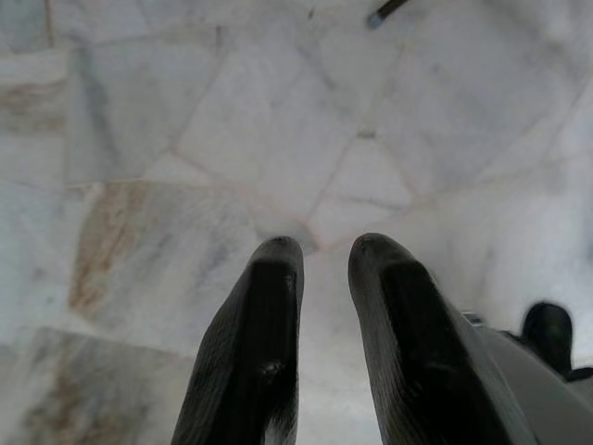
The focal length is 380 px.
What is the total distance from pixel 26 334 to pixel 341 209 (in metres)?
0.707

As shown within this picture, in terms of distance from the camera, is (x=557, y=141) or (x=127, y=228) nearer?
(x=557, y=141)

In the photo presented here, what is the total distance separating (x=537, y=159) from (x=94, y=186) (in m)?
0.848

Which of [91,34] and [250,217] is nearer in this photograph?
[250,217]

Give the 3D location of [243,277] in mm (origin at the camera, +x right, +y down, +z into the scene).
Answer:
(-12, 11, 77)

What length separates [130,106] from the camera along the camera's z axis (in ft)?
2.650

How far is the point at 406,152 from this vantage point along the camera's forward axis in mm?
657

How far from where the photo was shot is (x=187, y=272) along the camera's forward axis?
0.701 meters

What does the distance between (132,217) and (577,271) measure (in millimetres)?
792

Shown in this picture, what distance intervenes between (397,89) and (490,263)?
0.339 m

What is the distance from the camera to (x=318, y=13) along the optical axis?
2.369 ft

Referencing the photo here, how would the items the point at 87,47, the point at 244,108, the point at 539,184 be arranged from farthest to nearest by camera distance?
1. the point at 87,47
2. the point at 244,108
3. the point at 539,184

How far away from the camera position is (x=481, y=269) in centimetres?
62.0

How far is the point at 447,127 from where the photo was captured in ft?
2.141

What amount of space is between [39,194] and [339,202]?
658 millimetres

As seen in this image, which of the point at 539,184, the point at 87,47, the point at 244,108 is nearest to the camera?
the point at 539,184

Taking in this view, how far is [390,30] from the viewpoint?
692 mm

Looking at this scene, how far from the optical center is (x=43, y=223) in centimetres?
81.1

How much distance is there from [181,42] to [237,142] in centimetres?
28.2

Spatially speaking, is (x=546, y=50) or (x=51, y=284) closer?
(x=546, y=50)

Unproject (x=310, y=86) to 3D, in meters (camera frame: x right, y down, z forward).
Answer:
(0.018, -0.256, 0.703)

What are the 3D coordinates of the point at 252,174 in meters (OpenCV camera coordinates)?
(-0.090, -0.091, 0.701)

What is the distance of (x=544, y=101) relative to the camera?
2.089 ft
